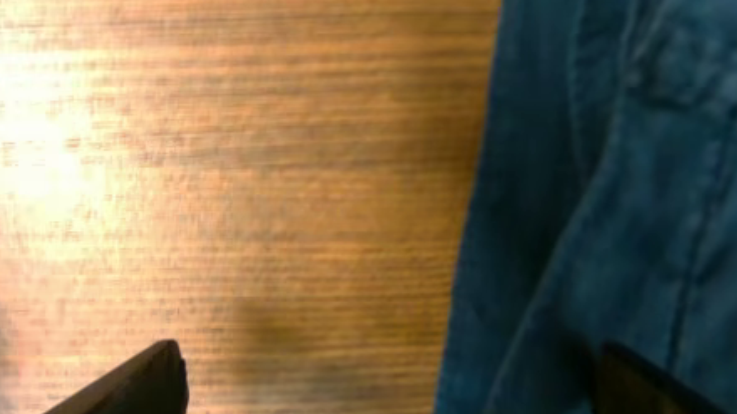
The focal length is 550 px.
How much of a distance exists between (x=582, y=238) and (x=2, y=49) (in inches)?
5.16

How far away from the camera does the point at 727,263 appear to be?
12.6cm

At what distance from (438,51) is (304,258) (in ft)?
0.18

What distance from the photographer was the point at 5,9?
0.375 ft

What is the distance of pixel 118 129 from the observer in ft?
0.39

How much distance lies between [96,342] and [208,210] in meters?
0.04

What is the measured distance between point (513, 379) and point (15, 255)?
11.0cm

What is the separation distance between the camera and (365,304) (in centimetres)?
12.4

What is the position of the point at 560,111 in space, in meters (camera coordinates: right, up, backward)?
(0.045, 0.022, -0.123)

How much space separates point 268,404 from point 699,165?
11.3 centimetres

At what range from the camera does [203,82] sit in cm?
11.8

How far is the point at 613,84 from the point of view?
0.399 feet

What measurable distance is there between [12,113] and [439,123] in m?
0.09

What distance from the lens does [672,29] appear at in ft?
0.39

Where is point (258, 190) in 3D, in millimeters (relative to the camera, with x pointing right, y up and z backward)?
(-24, 4, -121)

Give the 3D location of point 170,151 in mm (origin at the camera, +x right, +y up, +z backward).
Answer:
(-43, 12, -119)

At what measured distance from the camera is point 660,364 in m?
0.13

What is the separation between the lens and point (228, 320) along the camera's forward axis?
0.12 metres
